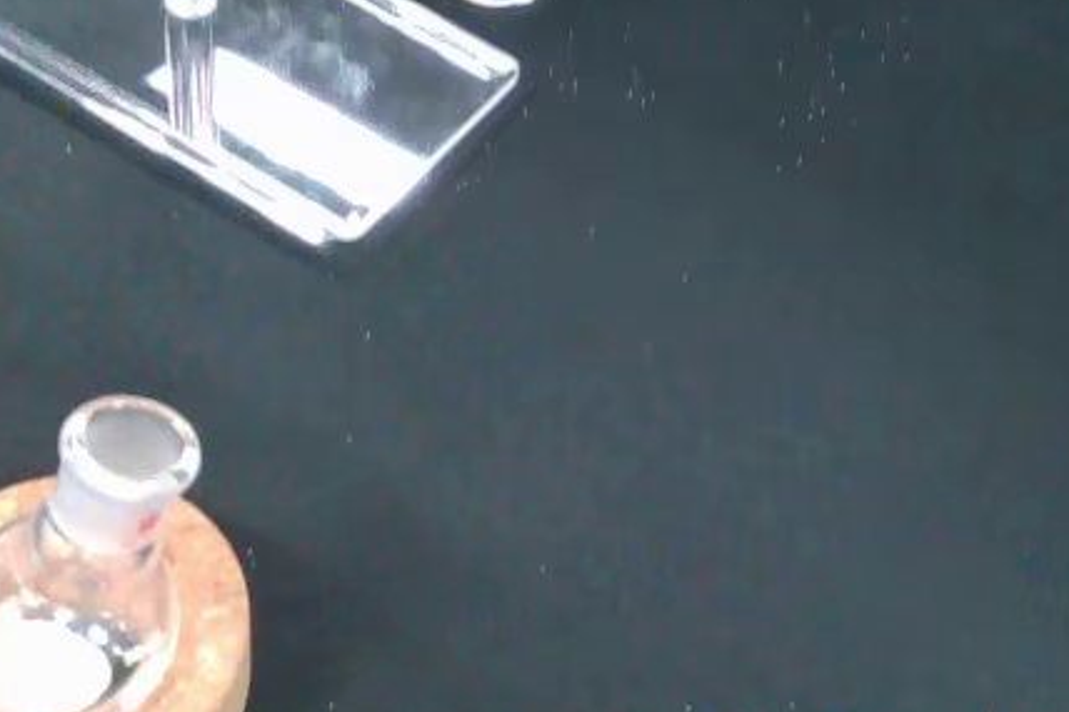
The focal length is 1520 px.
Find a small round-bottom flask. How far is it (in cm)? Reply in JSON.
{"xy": [61, 613], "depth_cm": 32.0}
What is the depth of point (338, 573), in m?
0.389
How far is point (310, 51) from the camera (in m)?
0.496
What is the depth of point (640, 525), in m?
0.417
